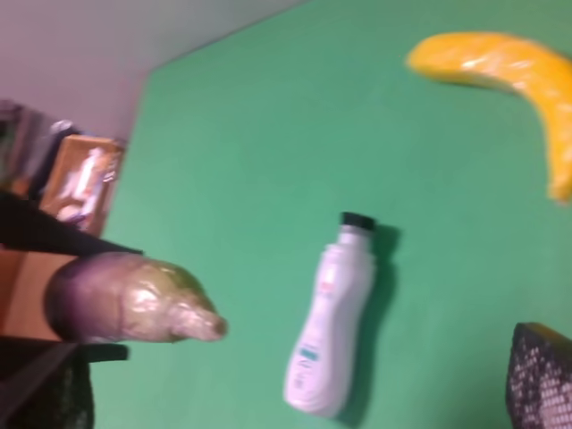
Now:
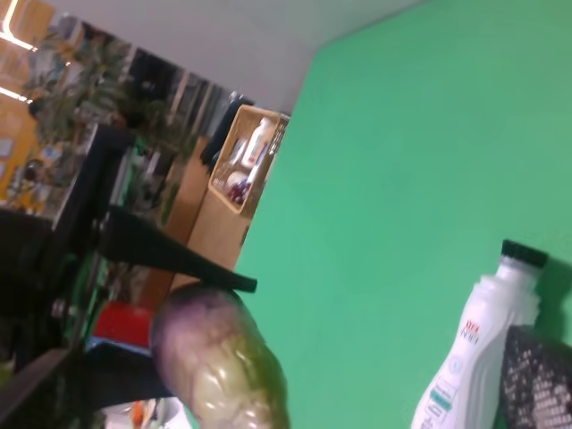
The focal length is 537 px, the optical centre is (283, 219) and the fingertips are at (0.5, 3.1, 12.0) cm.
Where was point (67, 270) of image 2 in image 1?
out of view
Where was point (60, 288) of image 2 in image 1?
out of view
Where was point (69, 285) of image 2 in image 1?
out of view
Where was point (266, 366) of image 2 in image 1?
[186, 274]
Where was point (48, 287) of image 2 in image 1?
out of view
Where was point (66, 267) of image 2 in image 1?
out of view
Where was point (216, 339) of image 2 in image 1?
[135, 266]
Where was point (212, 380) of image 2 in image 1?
[141, 291]
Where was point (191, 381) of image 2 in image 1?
[119, 300]
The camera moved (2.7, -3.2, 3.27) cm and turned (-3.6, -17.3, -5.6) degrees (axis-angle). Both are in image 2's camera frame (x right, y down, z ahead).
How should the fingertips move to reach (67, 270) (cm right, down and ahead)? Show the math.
In image 1: out of view, so can't triangulate
Depth by eye ≈ 23.5 cm
Right of the camera = (x − centre x) × depth / focal length = (67 − 283) × 23.5 / 537 = -9.5 cm
Down from the camera = (y − centre y) × depth / focal length = (270 − 219) × 23.5 / 537 = 2.2 cm
From the fingertips = (right, down, depth) − fingertips = (-9.5, 2.2, 23.5) − (0.5, 3.1, 12.0) = (-10.0, -0.9, 11.5) cm
Between the fingers? no
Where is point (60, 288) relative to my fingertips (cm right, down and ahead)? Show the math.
In image 1: out of view, so can't triangulate
Depth by eye ≈ 23.1 cm
Right of the camera = (x − centre x) × depth / focal length = (60 − 283) × 23.1 / 537 = -9.6 cm
Down from the camera = (y − centre y) × depth / focal length = (288 − 219) × 23.1 / 537 = 3.0 cm
From the fingertips = (right, down, depth) − fingertips = (-9.6, 3.0, 23.1) − (0.5, 3.1, 12.0) = (-10.1, -0.1, 11.1) cm
Between the fingers? no
